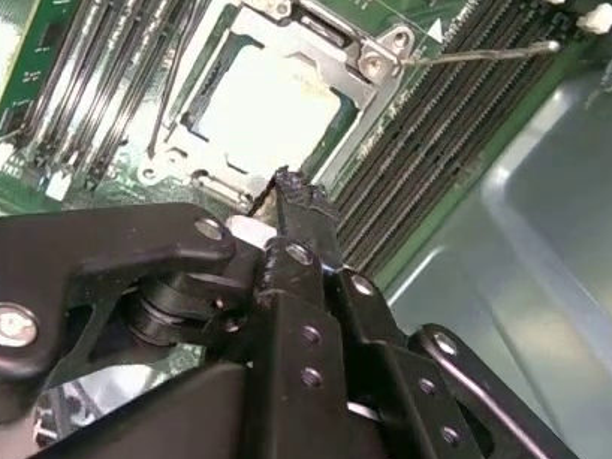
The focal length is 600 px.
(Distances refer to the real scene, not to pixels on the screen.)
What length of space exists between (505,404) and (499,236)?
129 mm

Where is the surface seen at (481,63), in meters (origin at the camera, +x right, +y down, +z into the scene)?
(0.064, -0.061, 0.227)

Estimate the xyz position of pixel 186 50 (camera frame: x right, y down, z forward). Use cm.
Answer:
(-4.3, -6.5, 21.3)

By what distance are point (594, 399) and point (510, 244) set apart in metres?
0.07

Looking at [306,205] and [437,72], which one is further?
[437,72]

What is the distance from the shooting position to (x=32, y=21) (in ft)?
0.57

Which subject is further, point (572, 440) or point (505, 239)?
point (505, 239)

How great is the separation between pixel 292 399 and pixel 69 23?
17.5 centimetres

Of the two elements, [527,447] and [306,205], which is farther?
[306,205]

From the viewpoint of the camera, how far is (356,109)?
0.23 m

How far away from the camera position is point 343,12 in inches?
8.43

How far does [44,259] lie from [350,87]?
6.37 inches

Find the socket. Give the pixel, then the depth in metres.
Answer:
(261, 109), 0.221 metres

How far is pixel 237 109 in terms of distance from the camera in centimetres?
22.0

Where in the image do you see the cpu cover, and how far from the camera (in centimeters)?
(289, 24), 21.0 centimeters

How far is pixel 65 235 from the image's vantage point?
0.285 feet

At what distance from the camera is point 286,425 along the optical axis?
7.1cm

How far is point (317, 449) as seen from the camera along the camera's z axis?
0.07 m

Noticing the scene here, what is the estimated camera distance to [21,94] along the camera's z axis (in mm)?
197
